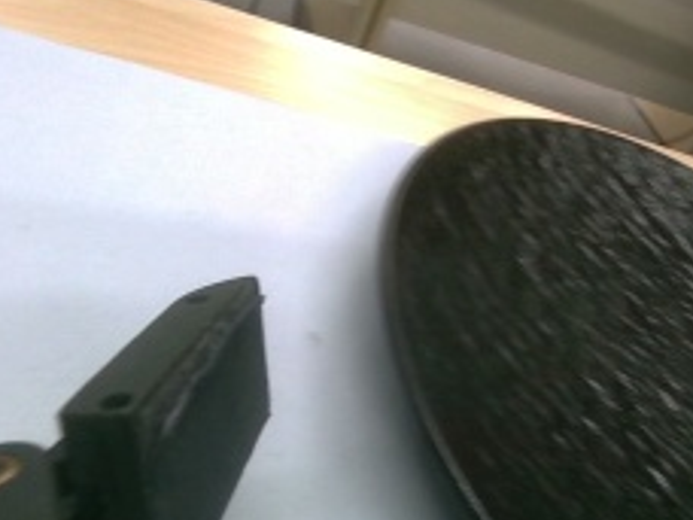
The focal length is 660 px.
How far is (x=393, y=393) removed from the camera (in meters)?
0.15

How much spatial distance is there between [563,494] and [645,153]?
0.517 ft

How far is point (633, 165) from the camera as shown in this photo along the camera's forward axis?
236 mm

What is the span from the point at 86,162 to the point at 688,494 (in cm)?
16.9

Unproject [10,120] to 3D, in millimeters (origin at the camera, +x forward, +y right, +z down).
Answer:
(174, -81, -34)

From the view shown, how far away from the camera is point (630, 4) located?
4.673ft

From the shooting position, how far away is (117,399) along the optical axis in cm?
7.1

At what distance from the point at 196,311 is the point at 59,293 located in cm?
6.5

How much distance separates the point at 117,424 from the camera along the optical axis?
0.218 feet

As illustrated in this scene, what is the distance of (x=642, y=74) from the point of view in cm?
157.4

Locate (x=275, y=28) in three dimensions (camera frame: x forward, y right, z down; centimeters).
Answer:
(30.2, -3.0, -10.2)

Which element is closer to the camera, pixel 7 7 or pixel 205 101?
pixel 205 101

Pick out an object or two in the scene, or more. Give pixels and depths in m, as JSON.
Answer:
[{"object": "plate", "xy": [582, 351], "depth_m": 0.172}]

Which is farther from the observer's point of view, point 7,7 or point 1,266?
point 7,7

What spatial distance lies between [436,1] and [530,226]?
1306 millimetres

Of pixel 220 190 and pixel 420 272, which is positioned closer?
pixel 420 272

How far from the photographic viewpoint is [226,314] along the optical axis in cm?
9.1

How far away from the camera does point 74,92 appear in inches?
7.45
